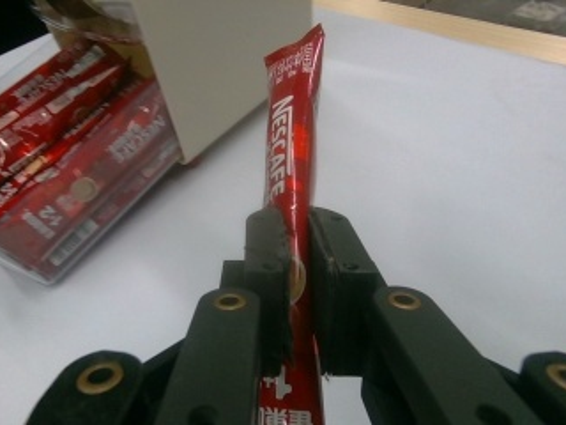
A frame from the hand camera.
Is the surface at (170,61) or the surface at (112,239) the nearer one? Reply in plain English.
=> It looks like the surface at (170,61) is nearer.
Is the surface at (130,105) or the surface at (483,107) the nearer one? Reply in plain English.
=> It looks like the surface at (130,105) is nearer.
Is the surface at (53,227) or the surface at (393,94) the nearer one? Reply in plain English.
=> It looks like the surface at (53,227) is nearer.
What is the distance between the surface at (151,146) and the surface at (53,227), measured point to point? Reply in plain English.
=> Roughly 0.07 m.
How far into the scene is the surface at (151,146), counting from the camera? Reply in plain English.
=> Looks like 0.24 m.
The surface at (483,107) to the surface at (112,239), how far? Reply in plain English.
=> Around 0.29 m, point to point.
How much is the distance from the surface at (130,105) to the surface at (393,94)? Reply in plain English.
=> It's about 0.21 m.
